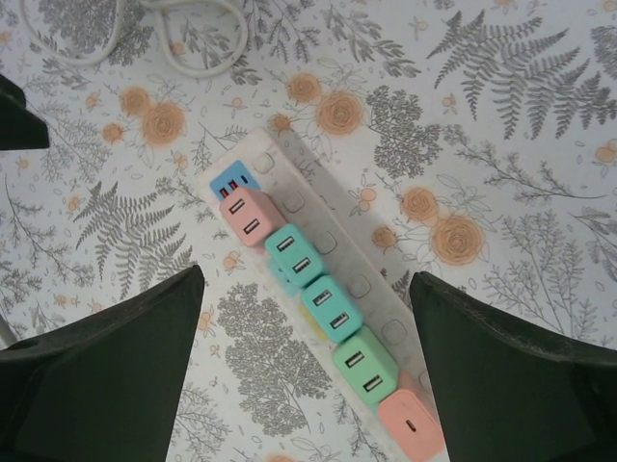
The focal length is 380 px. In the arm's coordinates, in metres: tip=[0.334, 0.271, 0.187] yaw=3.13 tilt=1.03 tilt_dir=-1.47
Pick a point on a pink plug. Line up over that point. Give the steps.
Pink plug: at (247, 209)
Going straight down, the gripper lands at: (338, 282)
Gap right in the picture: about -0.062 m
Gap up in the picture: about 0.049 m
Picture right, in the arm's axes = (cos(yaw), sin(yaw)) = (cos(3.13), sin(3.13)) = (-1.000, 0.012)
Picture up, in the arm's axes = (-sin(yaw), cos(yaw)) = (-0.012, -1.000)
Move = gap right * picture right + gap up * picture up = -0.062 * (-1.000, 0.012) + 0.049 * (-0.012, -1.000) = (0.061, -0.050) m
Target = tip + move = (0.334, 0.271) + (0.061, -0.050) = (0.395, 0.221) m
Length of the move = sqrt(0.061^2 + (-0.050)^2) = 0.079 m
Already lined up (within 0.02 m)? 0.079 >= 0.02, so no
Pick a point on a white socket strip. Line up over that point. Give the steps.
White socket strip: at (388, 318)
Going straight down, the gripper lands at: (338, 282)
Gap right in the picture: about 0.031 m
Gap up in the picture: about -0.026 m
Picture right, in the arm's axes = (cos(yaw), sin(yaw)) = (cos(3.13), sin(3.13)) = (-1.000, 0.012)
Picture up, in the arm's axes = (-sin(yaw), cos(yaw)) = (-0.012, -1.000)
Move = gap right * picture right + gap up * picture up = 0.031 * (-1.000, 0.012) + (-0.026) * (-0.012, -1.000) = (-0.031, 0.026) m
Target = tip + move = (0.334, 0.271) + (-0.031, 0.026) = (0.303, 0.297) m
Length of the move = sqrt((-0.031)^2 + 0.026^2) = 0.040 m
Already lined up (within 0.02 m)? 0.040 >= 0.02, so no
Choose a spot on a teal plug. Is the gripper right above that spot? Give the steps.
Teal plug: at (364, 363)
Going straight down, the gripper lands at: (338, 282)
Gap right in the picture: about 0.016 m
Gap up in the picture: about -0.050 m
Picture right, in the arm's axes = (cos(yaw), sin(yaw)) = (cos(3.13), sin(3.13)) = (-1.000, 0.012)
Picture up, in the arm's axes = (-sin(yaw), cos(yaw)) = (-0.012, -1.000)
Move = gap right * picture right + gap up * picture up = 0.016 * (-1.000, 0.012) + (-0.050) * (-0.012, -1.000) = (-0.015, 0.050) m
Target = tip + move = (0.334, 0.271) + (-0.015, 0.050) = (0.319, 0.321) m
Length of the move = sqrt((-0.015)^2 + 0.050^2) = 0.052 m
Lined up (within 0.02 m)? 0.052 >= 0.02, so no
